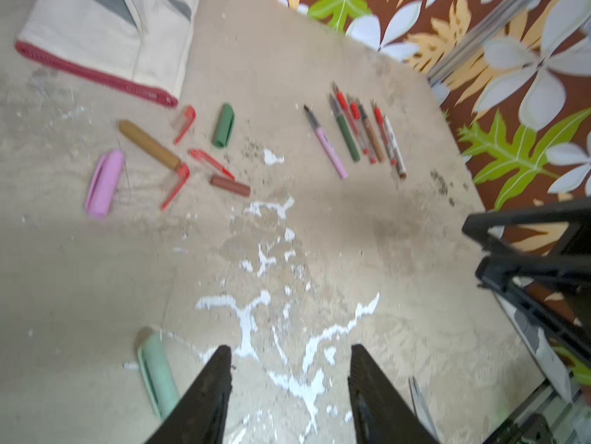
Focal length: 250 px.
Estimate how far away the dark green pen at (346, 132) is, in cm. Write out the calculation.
Actual size ≈ 12.2 cm
Edge pixels: (330, 94), (358, 161)
Size in the image = √((358 - 330)² + (161 - 94)²) = 73 px
Depth = focal length × actual size / size in the image = 250 × 12.2 / 73 = 41.8 cm
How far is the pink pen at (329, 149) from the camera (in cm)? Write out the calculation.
Actual size ≈ 12.2 cm
Edge pixels: (304, 105), (345, 178)
Size in the image = √((345 - 304)² + (178 - 105)²) = 84 px
Depth = focal length × actual size / size in the image = 250 × 12.2 / 84 = 36.3 cm
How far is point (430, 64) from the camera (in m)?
0.712
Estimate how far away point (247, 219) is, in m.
0.271
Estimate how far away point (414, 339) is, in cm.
33.0
